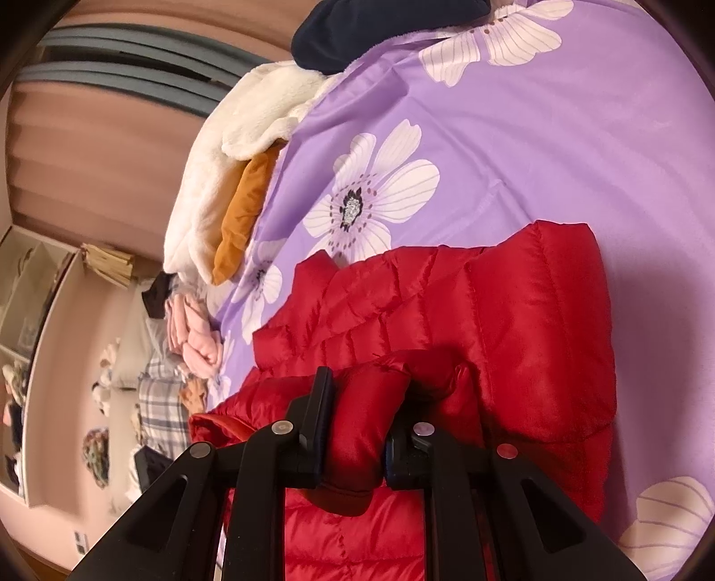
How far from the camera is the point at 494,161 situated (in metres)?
0.153

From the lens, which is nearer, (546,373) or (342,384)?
(546,373)

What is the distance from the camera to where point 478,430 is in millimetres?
88

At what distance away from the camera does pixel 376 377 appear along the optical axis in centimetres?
9.4

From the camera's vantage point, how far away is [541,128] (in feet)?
0.400

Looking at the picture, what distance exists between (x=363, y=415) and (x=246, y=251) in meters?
0.484

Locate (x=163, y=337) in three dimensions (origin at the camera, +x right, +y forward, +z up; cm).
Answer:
(-61.2, 71.2, -9.9)

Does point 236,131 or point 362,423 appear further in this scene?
point 236,131

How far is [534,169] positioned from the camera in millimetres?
127

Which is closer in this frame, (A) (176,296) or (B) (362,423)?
(B) (362,423)

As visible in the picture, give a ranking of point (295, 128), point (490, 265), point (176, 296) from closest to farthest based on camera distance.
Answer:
point (490, 265) → point (295, 128) → point (176, 296)

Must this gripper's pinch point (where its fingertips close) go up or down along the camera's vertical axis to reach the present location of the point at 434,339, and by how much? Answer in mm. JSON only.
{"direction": "up", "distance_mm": 22}

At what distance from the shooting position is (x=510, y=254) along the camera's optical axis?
3.52 inches

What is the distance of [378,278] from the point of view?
0.638ft

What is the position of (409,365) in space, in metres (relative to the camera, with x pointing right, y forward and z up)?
(0.019, 0.098, -0.022)

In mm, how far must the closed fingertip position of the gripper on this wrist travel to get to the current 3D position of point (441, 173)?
171

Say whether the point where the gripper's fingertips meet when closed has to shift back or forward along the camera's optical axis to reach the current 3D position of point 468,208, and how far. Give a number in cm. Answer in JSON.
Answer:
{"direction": "forward", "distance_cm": 3.7}

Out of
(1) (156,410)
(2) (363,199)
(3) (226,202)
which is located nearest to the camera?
(2) (363,199)

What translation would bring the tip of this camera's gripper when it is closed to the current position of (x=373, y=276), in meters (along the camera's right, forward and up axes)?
(0.011, 0.071, 0.058)

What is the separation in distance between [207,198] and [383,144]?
1.130 ft

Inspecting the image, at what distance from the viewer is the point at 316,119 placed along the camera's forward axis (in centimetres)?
29.7

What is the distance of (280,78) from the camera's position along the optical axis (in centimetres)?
34.0

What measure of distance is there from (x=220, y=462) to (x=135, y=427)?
1328 mm

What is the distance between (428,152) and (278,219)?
0.902 ft

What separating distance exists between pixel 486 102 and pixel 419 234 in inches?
5.37

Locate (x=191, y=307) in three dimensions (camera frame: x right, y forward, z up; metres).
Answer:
(-0.490, 0.710, -0.002)

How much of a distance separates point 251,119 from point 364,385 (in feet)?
1.549
